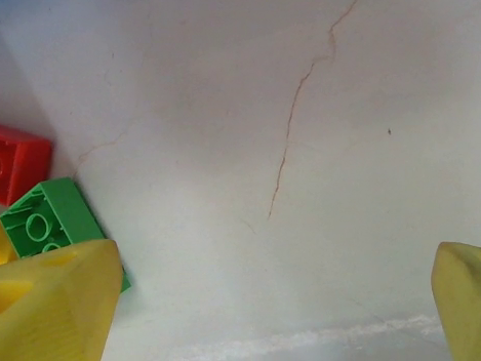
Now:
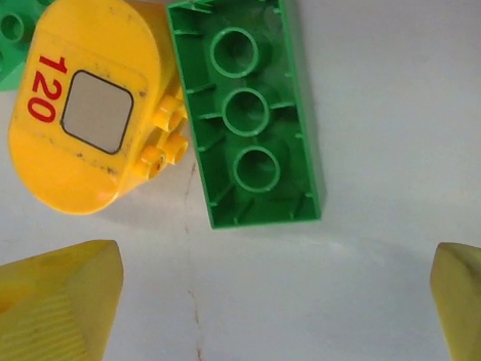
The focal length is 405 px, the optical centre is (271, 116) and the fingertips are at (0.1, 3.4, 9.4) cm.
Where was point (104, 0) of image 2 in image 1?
out of view
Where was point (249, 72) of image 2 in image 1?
[48, 234]
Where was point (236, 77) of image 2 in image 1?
[41, 240]
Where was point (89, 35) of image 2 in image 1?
out of view
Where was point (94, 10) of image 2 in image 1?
out of view
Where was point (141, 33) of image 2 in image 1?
out of view
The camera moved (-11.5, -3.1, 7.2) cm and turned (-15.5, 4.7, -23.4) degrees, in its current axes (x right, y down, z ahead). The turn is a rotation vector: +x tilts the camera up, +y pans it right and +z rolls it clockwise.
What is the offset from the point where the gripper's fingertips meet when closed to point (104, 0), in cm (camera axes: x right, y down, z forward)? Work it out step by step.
In image 1: out of view, so can't triangulate
Depth ≈ 9.8 cm
Right of the camera = (x − centre x) × depth ÷ focal length = (104 − 271) × 9.8 ÷ 405 = -4.0 cm
Down from the camera = (y − centre y) × depth ÷ focal length = (0 − 116) × 9.8 ÷ 405 = -2.8 cm
Offset = (right, down, depth) − fingertips = (-4.0, -2.8, 9.8) − (0.1, 3.4, 9.4) = (-4.1, -6.2, 0.4) cm
Would closing now pinch that exact spot? no
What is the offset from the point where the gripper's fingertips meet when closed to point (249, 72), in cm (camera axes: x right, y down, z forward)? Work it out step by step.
In image 1: (48, 234)
Lens distortion: small
Without the rotation = (48, 234) rotated by (15.5, -4.7, 23.4) degrees = (-2, 19)
Disparity in x = -2 − 249 = -251 px
Pixels from centre = -2 − 271 = -273 px
Depth = (focal length × move right − pixels from centre × move ahead) ÷ disparity = (405 × (-11.5) − (-273) × 7.2) ÷ (-251) = (-4657.5 − (-1965.6)) ÷ (-251) = -2691.9 ÷ (-251) = 10.7 cm
Right of the camera = (x − centre x) × depth ÷ focal length = (249 − 271) × 10.7 ÷ 405 = -0.6 cm
Down from the camera = (y − centre y) × depth ÷ focal length = (72 − 116) × 10.7 ÷ 405 = -1.2 cm
Offset = (right, down, depth) − fingertips = (-0.6, -1.2, 10.7) − (0.1, 3.4, 9.4) = (-0.7, -4.6, 1.3) cm
Would closing now pinch that exact spot? no
